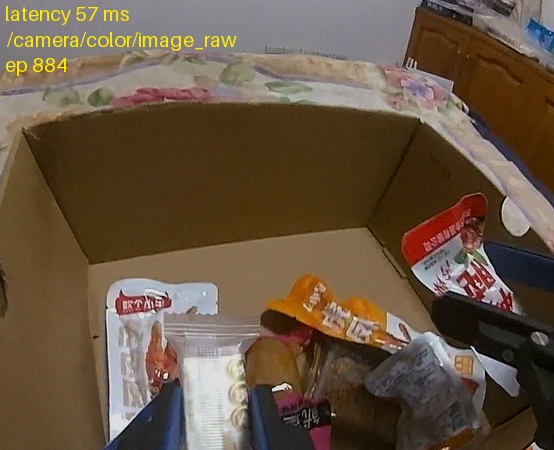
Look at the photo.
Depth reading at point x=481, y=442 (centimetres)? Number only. 18.8
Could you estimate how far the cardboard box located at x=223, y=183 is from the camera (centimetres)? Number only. 27.5
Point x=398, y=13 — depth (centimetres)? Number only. 164.7
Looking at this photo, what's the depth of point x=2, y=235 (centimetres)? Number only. 12.7
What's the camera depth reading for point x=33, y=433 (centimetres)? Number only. 9.7
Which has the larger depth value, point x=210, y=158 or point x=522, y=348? point x=210, y=158
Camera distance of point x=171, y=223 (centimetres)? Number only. 27.9
